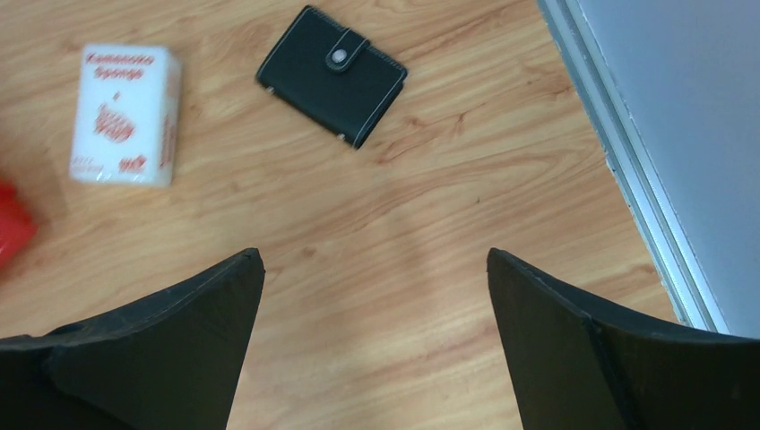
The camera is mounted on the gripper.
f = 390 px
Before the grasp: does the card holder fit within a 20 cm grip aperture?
yes
